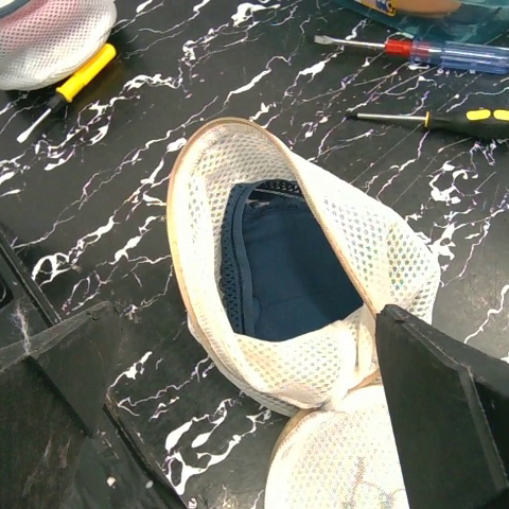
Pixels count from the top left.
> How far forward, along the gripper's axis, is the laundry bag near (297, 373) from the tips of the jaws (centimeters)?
Measured along the approach axis, the fingertips are short of the laundry bag near (297, 373) by 4.0 centimeters.
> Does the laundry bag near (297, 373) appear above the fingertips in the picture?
No.
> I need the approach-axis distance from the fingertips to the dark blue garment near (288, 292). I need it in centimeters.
The axial distance from the jaws to the dark blue garment near (288, 292) is 11.5 centimeters.
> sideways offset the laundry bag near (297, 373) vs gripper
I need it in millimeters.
The left-right offset of the laundry bag near (297, 373) with respect to the end effector is 25 millimeters to the right.
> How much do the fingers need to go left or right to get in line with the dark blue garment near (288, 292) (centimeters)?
With respect to the gripper tips, the lateral displacement of the dark blue garment near (288, 292) is 2.4 centimeters to the right.
